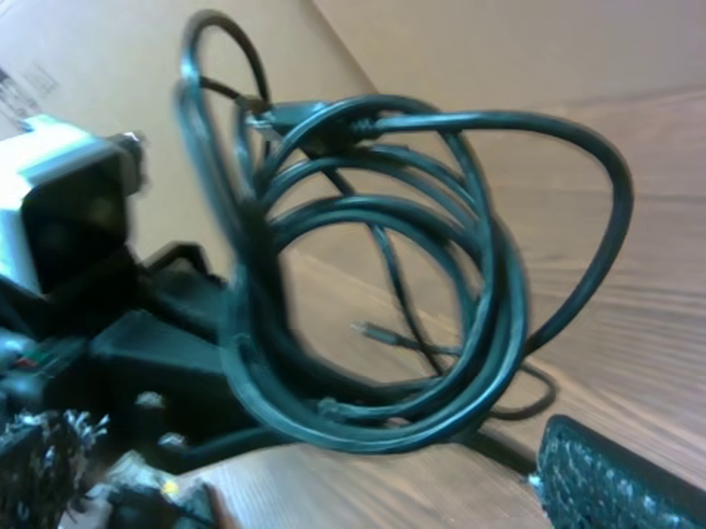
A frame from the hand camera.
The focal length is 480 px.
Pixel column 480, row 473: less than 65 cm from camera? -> yes
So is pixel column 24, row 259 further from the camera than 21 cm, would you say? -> no
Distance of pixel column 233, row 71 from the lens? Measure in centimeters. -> About 96.9 cm from the camera.
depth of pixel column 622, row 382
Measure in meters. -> 0.394 m.
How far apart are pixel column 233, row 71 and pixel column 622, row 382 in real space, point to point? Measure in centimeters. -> About 88.7 cm apart.
